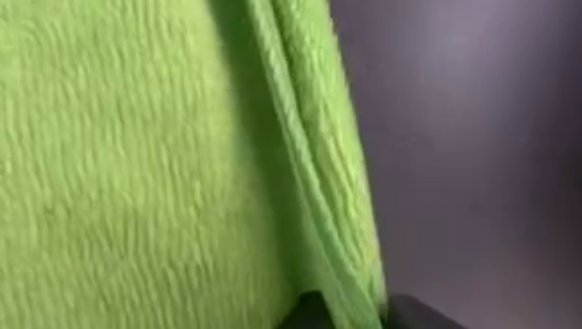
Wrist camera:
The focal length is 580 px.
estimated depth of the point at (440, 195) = 139 mm
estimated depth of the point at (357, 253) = 99 mm
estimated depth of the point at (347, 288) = 98 mm
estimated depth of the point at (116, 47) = 103 mm
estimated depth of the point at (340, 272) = 98 mm
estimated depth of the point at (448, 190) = 141 mm
